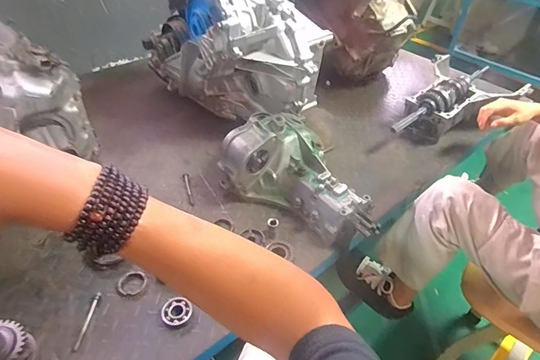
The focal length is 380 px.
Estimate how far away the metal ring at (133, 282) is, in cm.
71.3
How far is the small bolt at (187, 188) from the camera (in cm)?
91.5
